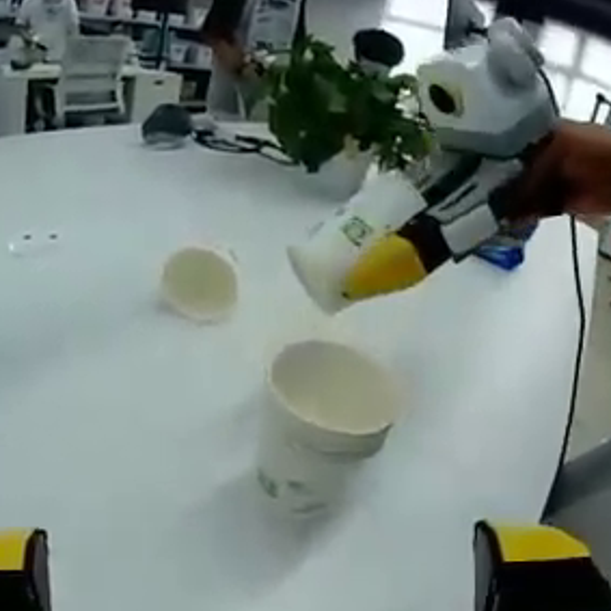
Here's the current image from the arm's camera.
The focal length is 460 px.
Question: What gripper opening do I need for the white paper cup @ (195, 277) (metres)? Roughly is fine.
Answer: 0.07

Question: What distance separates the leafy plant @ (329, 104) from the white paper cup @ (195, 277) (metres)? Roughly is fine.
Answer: 0.47

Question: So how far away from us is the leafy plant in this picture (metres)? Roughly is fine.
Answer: 0.72

